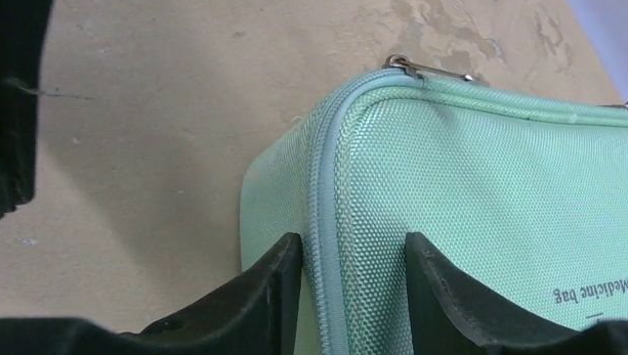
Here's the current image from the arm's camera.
Q: From where this photo was taken, how far away is the spot at pixel (1,277)?
A: 169 mm
Q: how far the spot at pixel (1,277) from the spot at pixel (252,167)
A: 101 mm
Q: What distance is the spot at pixel (497,204) from the camera at?
A: 163 mm
